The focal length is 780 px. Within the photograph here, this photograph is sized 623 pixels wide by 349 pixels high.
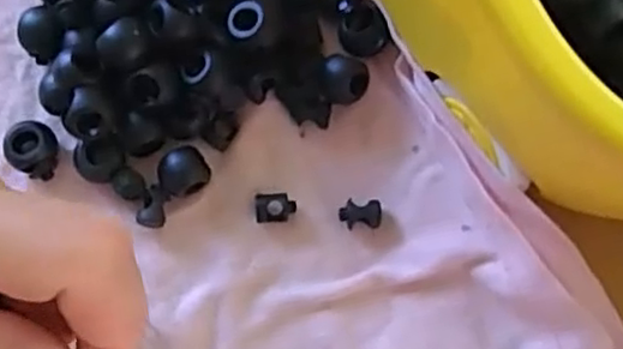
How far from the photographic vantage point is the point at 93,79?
221 millimetres

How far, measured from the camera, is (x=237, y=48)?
23.4 centimetres

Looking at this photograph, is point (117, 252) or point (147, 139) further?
point (147, 139)

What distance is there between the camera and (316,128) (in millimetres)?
246

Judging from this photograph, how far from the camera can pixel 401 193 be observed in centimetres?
24.1

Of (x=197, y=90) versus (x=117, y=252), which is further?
(x=197, y=90)

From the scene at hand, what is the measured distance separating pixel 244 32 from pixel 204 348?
0.093 meters

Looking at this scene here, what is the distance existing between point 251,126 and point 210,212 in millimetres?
30

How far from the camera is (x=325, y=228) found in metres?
0.240

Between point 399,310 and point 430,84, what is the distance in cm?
6.7

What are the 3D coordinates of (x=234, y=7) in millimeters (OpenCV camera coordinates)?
(-22, -48, 224)

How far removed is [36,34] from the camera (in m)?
0.233

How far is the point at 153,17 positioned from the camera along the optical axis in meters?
0.225

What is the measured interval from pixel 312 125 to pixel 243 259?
47mm

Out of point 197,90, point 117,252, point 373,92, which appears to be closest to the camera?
point 117,252

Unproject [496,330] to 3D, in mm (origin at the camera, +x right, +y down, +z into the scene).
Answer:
(54, 46, 234)

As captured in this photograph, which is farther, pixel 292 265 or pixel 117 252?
pixel 292 265

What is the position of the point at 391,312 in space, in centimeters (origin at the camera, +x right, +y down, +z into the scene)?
(2.4, 4.1, 23.6)

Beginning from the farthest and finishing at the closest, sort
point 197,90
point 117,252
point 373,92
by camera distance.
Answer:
point 373,92
point 197,90
point 117,252

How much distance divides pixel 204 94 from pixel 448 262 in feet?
0.285

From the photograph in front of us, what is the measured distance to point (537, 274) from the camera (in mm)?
218

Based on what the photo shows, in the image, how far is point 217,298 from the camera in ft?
0.764

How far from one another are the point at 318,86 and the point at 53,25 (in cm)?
8.3
